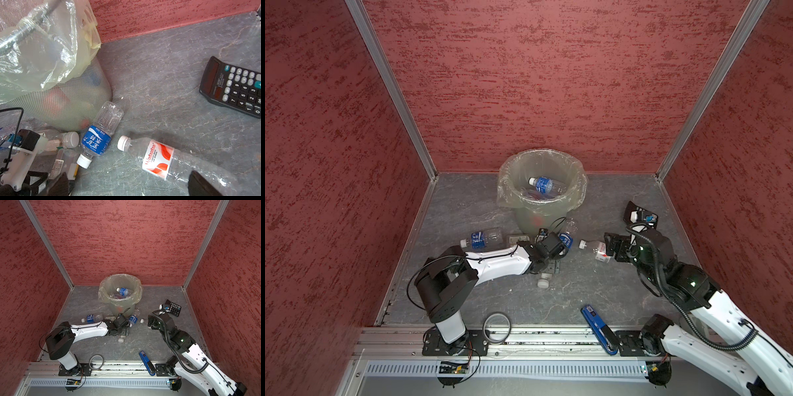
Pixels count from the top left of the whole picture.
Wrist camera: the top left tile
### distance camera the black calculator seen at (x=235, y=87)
12.9 inches

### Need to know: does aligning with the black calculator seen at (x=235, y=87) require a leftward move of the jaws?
no

